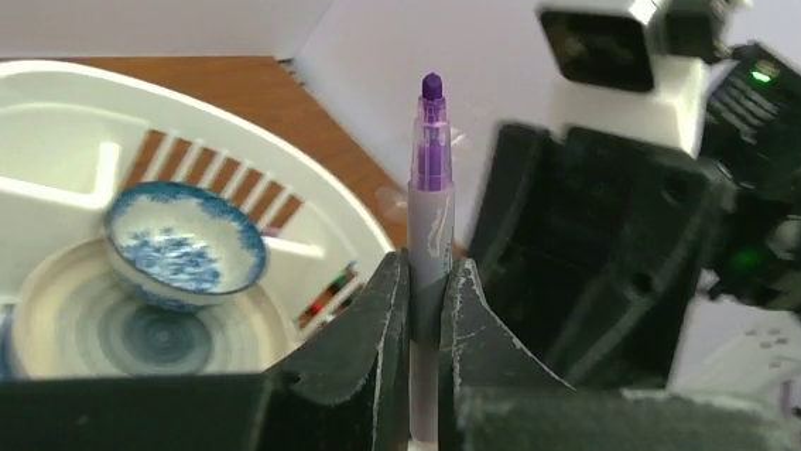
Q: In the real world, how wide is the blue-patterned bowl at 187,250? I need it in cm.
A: About 11.7 cm
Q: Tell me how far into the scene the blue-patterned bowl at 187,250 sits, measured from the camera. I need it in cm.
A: About 45.5 cm
